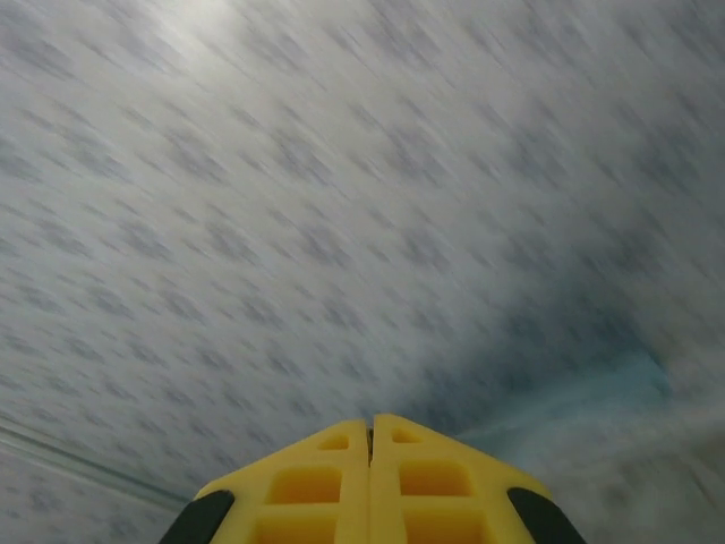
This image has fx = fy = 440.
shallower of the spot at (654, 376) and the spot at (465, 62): The spot at (465, 62)
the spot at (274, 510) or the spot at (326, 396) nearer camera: The spot at (274, 510)
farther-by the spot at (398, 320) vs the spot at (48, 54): 12 centimeters
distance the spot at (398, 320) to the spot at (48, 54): 36 centimeters
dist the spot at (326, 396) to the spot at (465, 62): 41 centimeters
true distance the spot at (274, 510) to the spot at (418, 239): 33 centimeters
